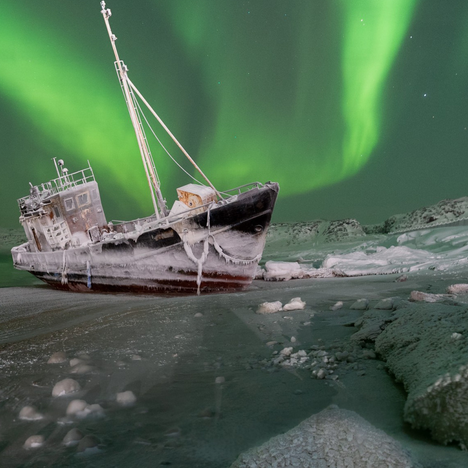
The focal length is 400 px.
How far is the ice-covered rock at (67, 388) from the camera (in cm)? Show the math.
Edge pixels: (51, 393), (80, 386)
Physical size ≈ 30.9 cm
Apparent size = √((80 - 51)² + (393 - 386)²) = 30 px
Depth = focal length × physical size / apparent size = 400 × 30.9 / 30 = 412.0 cm
